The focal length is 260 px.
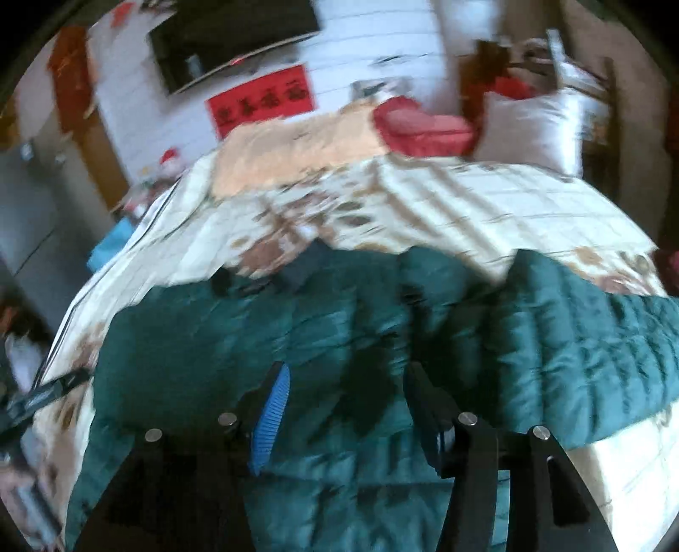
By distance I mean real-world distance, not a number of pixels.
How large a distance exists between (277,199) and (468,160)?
59.9cm

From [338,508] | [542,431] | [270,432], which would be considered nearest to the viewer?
[542,431]

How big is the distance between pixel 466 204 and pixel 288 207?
341 millimetres

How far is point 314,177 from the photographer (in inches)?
30.41

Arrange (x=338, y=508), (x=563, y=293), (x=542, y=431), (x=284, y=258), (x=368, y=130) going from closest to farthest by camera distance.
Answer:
(x=542, y=431) → (x=338, y=508) → (x=563, y=293) → (x=284, y=258) → (x=368, y=130)

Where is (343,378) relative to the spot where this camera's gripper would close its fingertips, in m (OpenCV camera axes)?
(0.000, 0.017, 0.046)

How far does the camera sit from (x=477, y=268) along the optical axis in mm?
247

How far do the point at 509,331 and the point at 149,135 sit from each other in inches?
62.68

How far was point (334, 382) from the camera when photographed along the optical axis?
175 mm

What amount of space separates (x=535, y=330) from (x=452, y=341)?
6.1 centimetres

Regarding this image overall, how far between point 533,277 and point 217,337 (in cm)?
26.3

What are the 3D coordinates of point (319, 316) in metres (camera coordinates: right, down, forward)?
(-0.018, 0.012, 0.209)

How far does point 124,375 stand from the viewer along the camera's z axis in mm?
208

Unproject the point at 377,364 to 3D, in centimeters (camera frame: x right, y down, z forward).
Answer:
(2.3, 4.2, 17.0)

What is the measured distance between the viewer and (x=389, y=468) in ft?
0.45

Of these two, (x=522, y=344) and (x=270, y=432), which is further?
(x=522, y=344)

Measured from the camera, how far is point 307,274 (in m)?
0.28

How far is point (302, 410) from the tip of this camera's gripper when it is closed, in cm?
6.0

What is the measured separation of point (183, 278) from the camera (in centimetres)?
40.9

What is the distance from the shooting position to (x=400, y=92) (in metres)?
0.83

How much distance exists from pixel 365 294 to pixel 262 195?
1.704ft

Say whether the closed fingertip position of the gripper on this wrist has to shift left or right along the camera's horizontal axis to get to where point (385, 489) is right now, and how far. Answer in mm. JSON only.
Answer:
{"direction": "right", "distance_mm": 25}

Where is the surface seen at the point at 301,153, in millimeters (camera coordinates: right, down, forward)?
(-137, -502, 782)

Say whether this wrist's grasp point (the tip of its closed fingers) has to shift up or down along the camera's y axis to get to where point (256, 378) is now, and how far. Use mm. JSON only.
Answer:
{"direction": "down", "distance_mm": 21}

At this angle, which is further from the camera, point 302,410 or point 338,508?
point 302,410

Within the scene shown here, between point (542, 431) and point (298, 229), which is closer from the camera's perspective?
point (542, 431)

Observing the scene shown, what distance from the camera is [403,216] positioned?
1.233 feet
